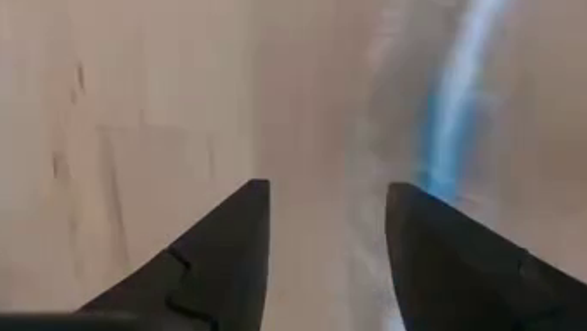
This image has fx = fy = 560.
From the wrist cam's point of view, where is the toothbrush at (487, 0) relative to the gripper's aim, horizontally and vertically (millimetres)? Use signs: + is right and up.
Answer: +32, +35
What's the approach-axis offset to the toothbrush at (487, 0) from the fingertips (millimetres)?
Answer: 22
